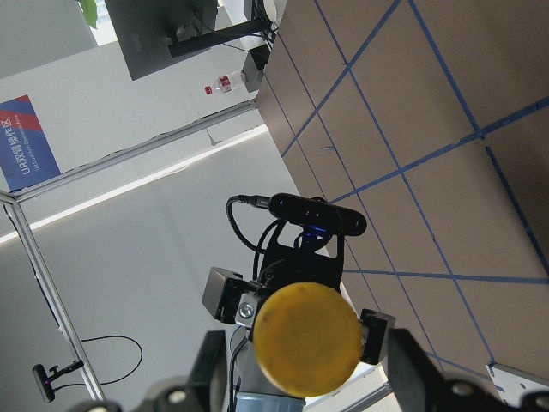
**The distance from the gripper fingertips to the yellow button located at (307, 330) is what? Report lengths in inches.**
0.5 in

